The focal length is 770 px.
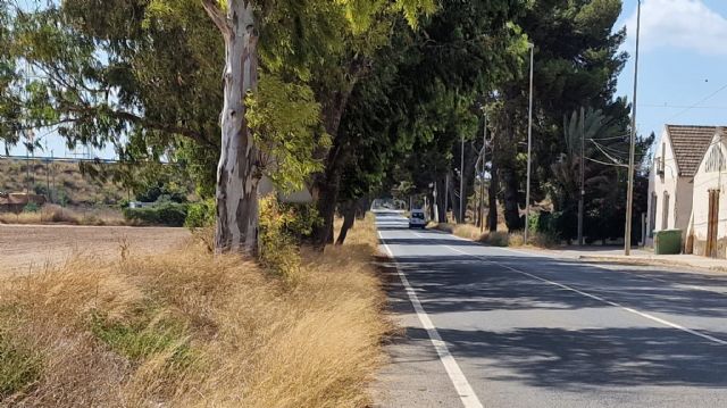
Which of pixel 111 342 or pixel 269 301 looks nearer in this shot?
pixel 111 342

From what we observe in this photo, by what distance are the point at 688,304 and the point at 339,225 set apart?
35.4 m

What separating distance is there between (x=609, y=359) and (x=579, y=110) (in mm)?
43245

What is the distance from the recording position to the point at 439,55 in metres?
19.3

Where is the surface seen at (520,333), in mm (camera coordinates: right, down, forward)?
(2410, 1983, 11859)

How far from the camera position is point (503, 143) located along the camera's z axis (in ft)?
173

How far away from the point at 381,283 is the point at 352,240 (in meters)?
20.2

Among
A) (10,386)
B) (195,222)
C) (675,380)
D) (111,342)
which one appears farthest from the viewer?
(195,222)

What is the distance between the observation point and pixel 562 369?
9.05 metres

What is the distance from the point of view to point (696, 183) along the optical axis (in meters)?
38.2

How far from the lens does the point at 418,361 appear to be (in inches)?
376

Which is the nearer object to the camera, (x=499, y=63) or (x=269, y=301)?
(x=269, y=301)

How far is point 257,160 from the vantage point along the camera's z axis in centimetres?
1188

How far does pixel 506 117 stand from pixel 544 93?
3260 millimetres

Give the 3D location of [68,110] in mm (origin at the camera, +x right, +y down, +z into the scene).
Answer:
(-5859, -1851, 15391)

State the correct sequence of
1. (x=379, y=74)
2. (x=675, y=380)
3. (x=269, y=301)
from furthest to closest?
1. (x=379, y=74)
2. (x=269, y=301)
3. (x=675, y=380)

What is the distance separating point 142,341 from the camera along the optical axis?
675cm

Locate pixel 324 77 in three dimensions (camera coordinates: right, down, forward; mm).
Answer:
(-747, -2404, 14766)

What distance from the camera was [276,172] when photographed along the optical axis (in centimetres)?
1184

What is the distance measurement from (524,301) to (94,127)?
31.6ft

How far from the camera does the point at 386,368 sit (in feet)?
29.5

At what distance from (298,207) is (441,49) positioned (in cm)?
536

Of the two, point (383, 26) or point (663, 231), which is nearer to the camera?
point (383, 26)
